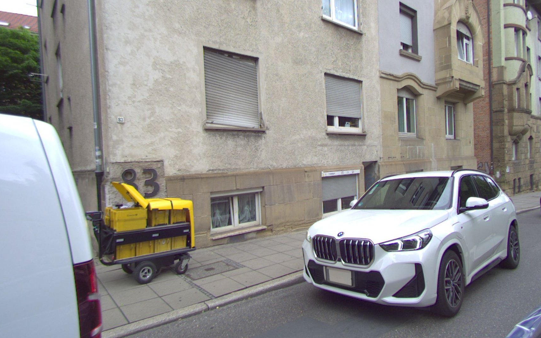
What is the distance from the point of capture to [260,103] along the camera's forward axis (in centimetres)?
767

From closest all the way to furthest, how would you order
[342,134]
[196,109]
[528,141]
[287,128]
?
[196,109] → [287,128] → [342,134] → [528,141]

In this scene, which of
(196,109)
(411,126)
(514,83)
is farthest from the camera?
(514,83)

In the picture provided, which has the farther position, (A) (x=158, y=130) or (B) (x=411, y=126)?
(B) (x=411, y=126)

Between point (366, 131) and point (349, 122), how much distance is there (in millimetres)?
672

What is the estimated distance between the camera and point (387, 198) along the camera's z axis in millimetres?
5736

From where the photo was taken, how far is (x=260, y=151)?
763cm

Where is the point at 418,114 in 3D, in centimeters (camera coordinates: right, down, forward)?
(611, -215, 1300)

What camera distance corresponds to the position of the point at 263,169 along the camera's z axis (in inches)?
299

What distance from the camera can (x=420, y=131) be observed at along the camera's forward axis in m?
13.0

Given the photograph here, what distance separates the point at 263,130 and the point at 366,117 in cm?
433

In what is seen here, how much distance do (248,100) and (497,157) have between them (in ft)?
63.7

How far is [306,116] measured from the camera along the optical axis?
28.3 feet

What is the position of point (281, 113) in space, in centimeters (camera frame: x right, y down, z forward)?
(27, -136, 806)

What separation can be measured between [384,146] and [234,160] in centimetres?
624

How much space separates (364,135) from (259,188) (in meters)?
4.45

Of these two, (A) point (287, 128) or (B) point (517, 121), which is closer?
(A) point (287, 128)

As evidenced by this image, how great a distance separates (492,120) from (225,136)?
2017 centimetres

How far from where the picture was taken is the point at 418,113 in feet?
42.7

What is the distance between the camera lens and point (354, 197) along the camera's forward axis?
5.40 m

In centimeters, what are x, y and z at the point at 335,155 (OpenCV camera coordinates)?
(194, -39, 935)

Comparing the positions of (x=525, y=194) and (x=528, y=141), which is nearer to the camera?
(x=525, y=194)

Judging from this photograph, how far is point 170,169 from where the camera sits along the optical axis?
20.5 feet
